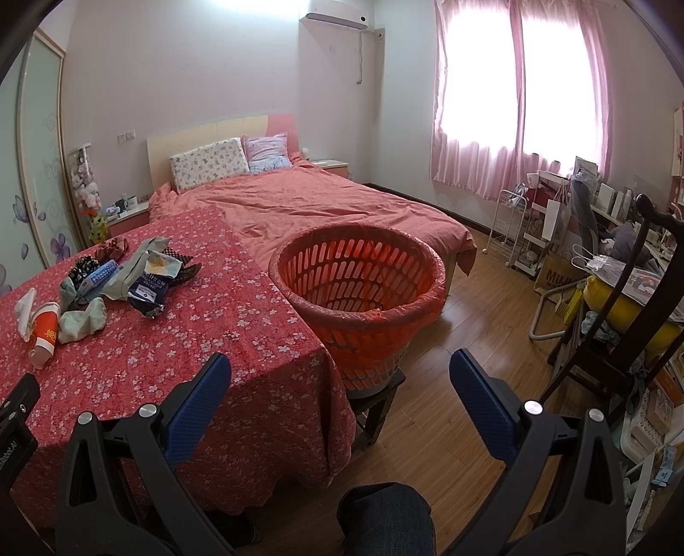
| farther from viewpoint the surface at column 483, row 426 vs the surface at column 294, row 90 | surface at column 294, row 90 |
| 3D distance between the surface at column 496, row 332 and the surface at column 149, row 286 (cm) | 145.2 |
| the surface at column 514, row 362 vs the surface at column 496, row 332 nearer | surface at column 514, row 362 |
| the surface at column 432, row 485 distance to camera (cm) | 62.4 |
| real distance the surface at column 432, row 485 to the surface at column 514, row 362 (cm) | 72.3 |
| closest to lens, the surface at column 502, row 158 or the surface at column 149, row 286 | surface at column 149, row 286 |
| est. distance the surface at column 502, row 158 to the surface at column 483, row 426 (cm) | 242.2 |
